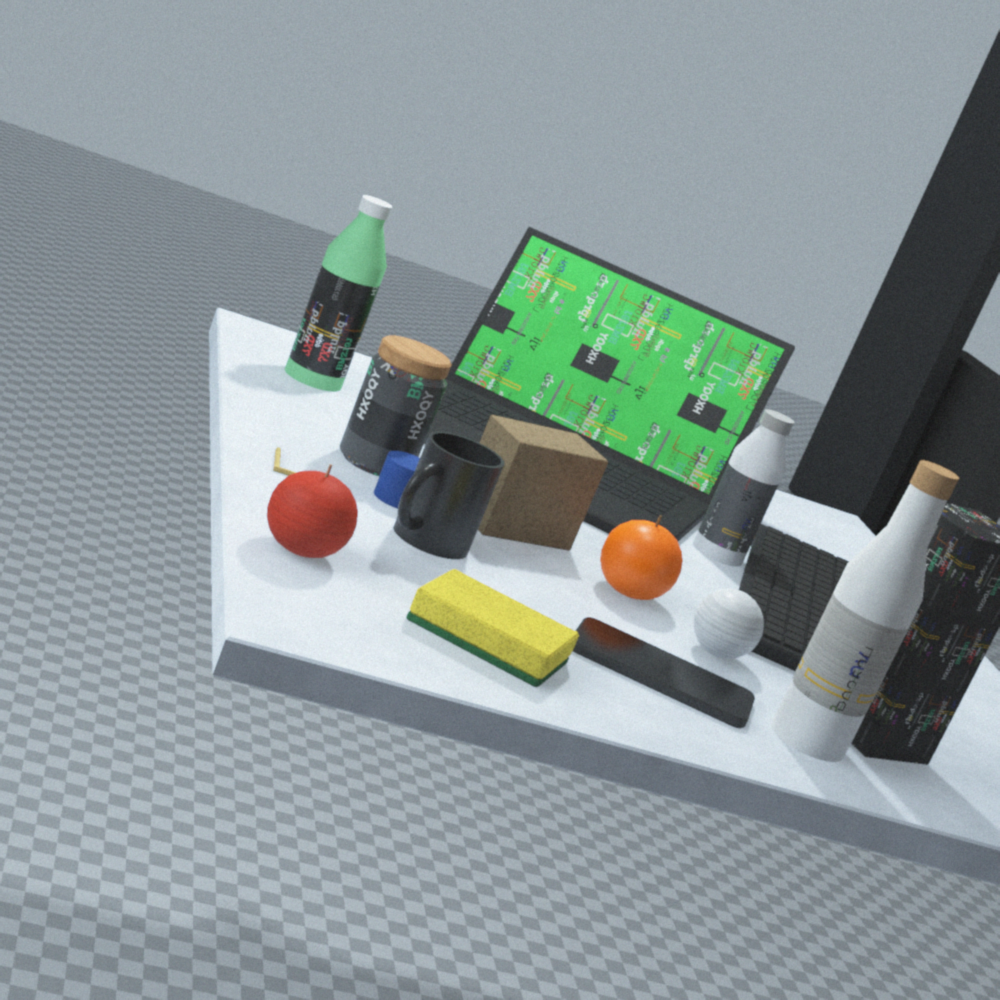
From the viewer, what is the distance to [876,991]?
248.8 cm

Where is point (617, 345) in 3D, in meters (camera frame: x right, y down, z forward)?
(0.125, -0.165, 1.848)

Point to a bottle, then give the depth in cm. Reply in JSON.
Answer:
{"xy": [745, 492], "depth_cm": 163.7}

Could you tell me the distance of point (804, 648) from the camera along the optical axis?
147.2 cm

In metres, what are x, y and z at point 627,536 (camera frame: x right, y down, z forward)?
(0.106, 0.030, 1.442)

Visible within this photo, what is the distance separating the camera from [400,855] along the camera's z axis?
2.339 metres

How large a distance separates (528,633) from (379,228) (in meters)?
0.571

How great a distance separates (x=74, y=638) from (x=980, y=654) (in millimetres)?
1584

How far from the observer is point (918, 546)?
1.254m

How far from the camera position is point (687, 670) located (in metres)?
1.336

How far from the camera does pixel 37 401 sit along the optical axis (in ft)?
11.194

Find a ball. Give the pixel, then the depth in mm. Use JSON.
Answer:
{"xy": [728, 623], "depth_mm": 1382}

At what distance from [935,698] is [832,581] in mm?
366

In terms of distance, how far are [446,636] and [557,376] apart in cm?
66.3

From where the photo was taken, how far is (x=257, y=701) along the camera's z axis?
259.4cm

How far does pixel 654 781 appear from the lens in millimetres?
1197

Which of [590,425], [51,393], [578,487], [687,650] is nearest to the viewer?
[687,650]

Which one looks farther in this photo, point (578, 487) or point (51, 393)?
point (51, 393)
